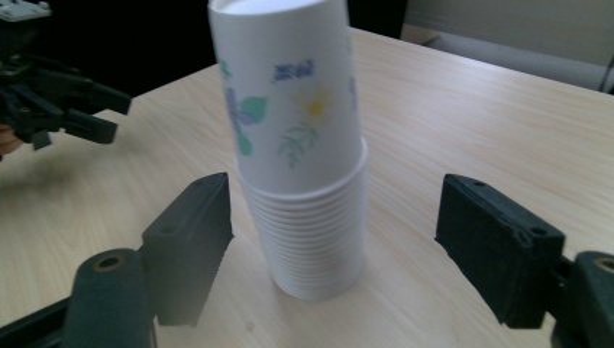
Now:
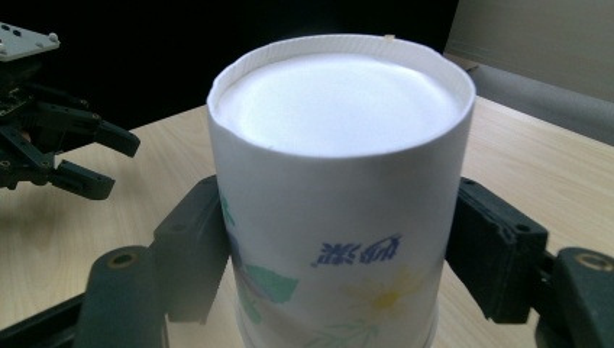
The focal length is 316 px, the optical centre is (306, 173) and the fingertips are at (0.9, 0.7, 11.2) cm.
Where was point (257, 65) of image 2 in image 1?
out of view
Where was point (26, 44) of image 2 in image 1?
[24, 9]
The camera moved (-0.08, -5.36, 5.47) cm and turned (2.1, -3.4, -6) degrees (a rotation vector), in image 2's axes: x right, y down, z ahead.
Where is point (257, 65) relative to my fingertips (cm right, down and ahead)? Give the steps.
Match in image 1: out of view, so can't triangulate
Estimated depth: about 7.8 cm
Right of the camera = (x - centre x) * depth / focal length = (257 - 306) * 7.8 / 316 = -1.2 cm
Down from the camera = (y - centre y) * depth / focal length = (65 - 173) * 7.8 / 316 = -2.7 cm
Offset = (right, down, depth) - fingertips = (-1.2, -2.7, 7.8) - (0.9, 0.7, 11.2) = (-2.1, -3.4, -3.4) cm
Would closing now pinch that exact spot? no
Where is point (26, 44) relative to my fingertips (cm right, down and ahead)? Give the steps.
Match in image 1: (24, 9)
Lens distortion: small
Corrected for the turn = (24, 9) rotated by (-2.1, 3.4, 6) degrees = (77, 5)
Parallax in x = 77 - 26 = 51 px
Pixels from centre = 77 - 306 = -229 px
Depth = (focal length * move right - pixels from centre * move ahead) / parallax = (316 * (-0.08) - (-229) * 5.47) / 51 = (-25.28 - (-1252.63)) / 51 = 1227.35 / 51 = 24.1 cm
Right of the camera: about -21.5 cm
Down from the camera: about -10.0 cm
Offset = (right, down, depth) - fingertips = (-21.5, -10.0, 24.1) - (0.9, 0.7, 11.2) = (-22.4, -10.7, 12.9) cm
Would closing now pinch that exact spot? no
